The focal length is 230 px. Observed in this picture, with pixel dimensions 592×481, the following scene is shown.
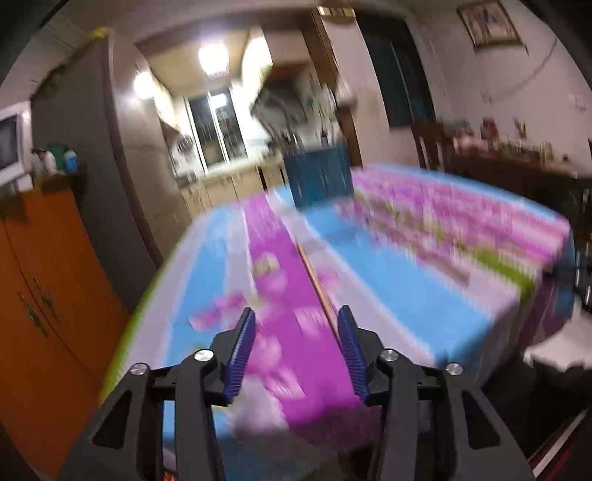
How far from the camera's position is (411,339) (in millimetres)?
160

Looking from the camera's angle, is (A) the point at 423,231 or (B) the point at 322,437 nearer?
(B) the point at 322,437

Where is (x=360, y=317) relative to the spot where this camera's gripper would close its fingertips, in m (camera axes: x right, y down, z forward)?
(0.060, 0.026, 0.068)

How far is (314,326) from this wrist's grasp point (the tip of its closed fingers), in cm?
8.2

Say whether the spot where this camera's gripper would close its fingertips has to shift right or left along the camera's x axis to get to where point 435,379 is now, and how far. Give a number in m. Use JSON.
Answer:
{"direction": "right", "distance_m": 0.049}

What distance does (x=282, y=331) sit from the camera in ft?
0.679

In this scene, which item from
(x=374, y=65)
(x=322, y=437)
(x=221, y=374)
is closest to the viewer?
(x=221, y=374)

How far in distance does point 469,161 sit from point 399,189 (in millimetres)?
846

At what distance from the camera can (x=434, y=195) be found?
434 millimetres

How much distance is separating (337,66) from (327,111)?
1.364 feet

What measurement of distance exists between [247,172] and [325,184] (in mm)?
2843

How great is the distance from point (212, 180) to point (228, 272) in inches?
120.01

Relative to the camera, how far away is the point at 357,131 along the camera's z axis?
1.527 meters

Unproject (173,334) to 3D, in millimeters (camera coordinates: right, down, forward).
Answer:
(-145, 98, 231)

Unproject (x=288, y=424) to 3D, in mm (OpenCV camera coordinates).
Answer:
(-5, 117, 122)

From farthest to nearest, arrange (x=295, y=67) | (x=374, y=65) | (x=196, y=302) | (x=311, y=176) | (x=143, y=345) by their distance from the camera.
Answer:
(x=295, y=67), (x=374, y=65), (x=311, y=176), (x=196, y=302), (x=143, y=345)

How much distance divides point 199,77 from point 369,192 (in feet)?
10.943

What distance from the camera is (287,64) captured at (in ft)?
4.885

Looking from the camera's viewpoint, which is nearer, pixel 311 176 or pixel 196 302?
pixel 196 302

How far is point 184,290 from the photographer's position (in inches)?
12.62

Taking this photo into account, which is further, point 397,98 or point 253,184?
point 253,184

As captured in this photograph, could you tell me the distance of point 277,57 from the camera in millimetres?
1392

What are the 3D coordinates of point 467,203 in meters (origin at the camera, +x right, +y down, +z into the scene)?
(0.353, -0.100, 0.361)

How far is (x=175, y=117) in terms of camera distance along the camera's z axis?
8.729 feet

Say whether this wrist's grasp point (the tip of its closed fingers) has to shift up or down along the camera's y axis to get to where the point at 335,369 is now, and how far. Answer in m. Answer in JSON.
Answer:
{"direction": "down", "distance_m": 0.055}

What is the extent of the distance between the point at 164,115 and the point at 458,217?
286.2cm

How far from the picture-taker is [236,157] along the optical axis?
3446 millimetres
